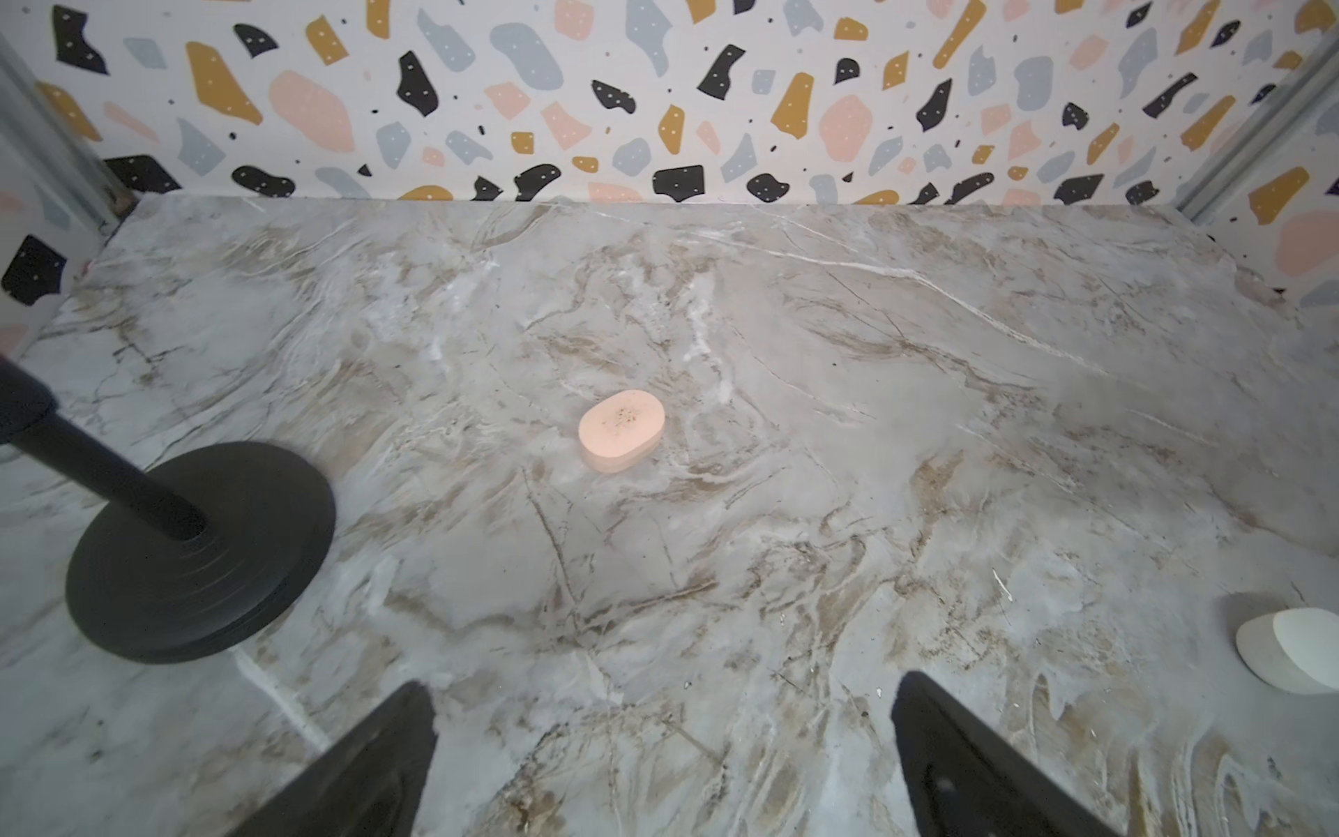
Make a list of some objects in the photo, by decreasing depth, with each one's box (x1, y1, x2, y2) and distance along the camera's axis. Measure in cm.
- pink soap bar: [578, 390, 665, 474]; 29.3 cm
- black round stand: [0, 361, 335, 663]; 23.8 cm

